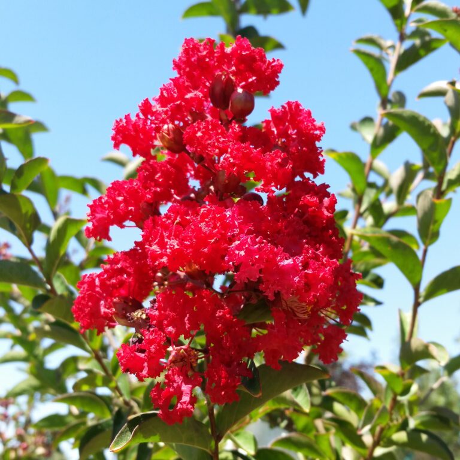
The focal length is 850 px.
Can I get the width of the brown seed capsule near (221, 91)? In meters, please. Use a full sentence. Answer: From the image, the width of the brown seed capsule near (221, 91) is estimated at 0.008 meters.
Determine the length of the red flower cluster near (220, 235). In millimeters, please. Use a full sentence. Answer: The maximum extent of the red flower cluster near (220, 235) is roughly 117 millimeters.
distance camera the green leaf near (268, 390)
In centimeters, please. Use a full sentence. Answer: Looking through the camera, the green leaf near (268, 390) is about 28.1 centimeters away.
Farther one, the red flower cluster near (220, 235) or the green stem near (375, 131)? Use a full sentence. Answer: When the red flower cluster near (220, 235) and the green stem near (375, 131) are compared by camera distance, the farther is the green stem.
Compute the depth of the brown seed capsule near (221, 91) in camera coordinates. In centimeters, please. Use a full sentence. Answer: The brown seed capsule near (221, 91) appears at a camera distance of 29.2 centimeters.
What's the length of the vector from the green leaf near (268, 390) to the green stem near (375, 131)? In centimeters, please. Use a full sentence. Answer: Between the green leaf near (268, 390) and the green stem near (375, 131), the distance is 20.8 centimeters.
